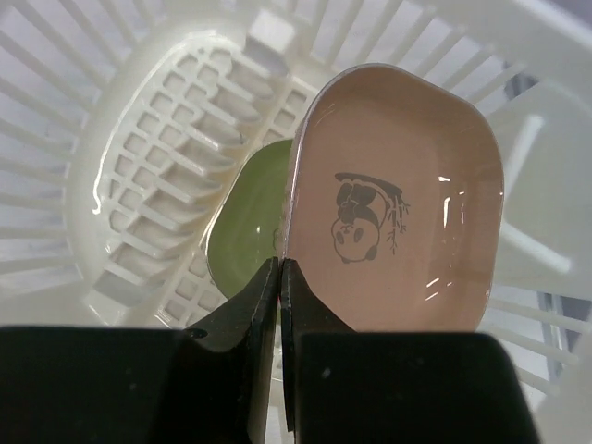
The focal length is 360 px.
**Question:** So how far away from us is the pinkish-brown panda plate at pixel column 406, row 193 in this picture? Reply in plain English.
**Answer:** About 21 cm from the camera.

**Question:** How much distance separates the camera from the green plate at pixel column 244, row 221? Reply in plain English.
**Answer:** 30 cm, roughly.

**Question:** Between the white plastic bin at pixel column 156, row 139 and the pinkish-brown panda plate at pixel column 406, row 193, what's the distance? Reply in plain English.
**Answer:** Just about 22 cm.

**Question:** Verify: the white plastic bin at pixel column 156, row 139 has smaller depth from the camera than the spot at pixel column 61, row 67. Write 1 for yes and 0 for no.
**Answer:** 0

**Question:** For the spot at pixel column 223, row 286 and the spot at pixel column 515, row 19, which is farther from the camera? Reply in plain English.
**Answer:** I'd go with the spot at pixel column 223, row 286.

